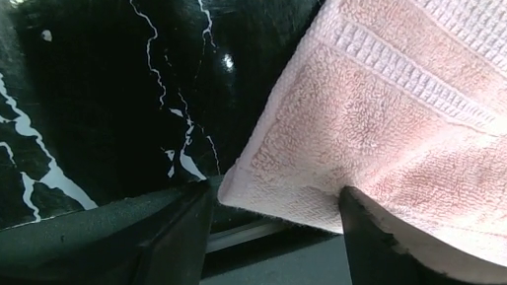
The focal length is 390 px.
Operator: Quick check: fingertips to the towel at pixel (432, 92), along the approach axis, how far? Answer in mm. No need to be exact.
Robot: 19
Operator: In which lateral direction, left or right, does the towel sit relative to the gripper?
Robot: right
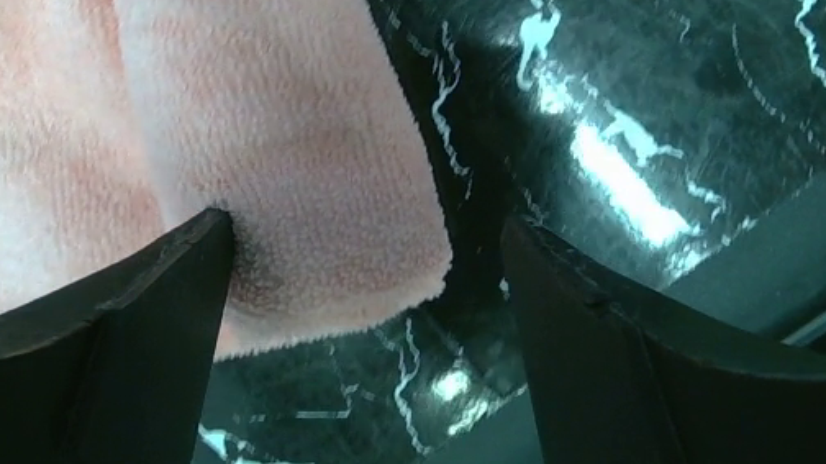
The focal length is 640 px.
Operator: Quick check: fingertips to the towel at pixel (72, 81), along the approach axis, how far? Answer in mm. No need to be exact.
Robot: 50
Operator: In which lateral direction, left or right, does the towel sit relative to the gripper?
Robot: left
